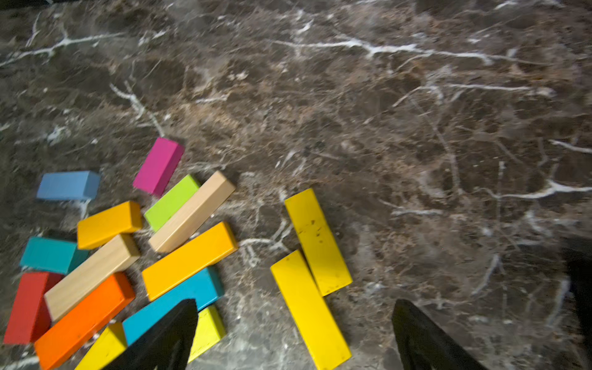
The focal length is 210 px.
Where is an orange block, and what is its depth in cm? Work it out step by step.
Position in the image: (91, 315)
Edge pixels: (72, 309), (94, 334)
Size in the image = sqrt((94 - 72)^2 + (334 - 309)^2) = 33 px
Physical size ≈ 3.2 cm
Distance = focal length * physical size / size in the image = 210 * 3.2 / 33 = 20.4 cm
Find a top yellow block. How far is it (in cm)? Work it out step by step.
Position in the image: (330, 270)
Edge pixels: (302, 248), (332, 235)
Size in the image = sqrt((332 - 302)^2 + (248 - 235)^2) = 33 px
Physical size ≈ 3.1 cm
Distance = focal length * physical size / size in the image = 210 * 3.1 / 33 = 19.7 cm
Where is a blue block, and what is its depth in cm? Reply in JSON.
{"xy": [202, 288], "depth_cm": 19.6}
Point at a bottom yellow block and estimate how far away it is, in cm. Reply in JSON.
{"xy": [109, 346], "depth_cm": 19.0}
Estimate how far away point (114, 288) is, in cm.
20.5
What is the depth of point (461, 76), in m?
0.244
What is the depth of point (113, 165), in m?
0.259
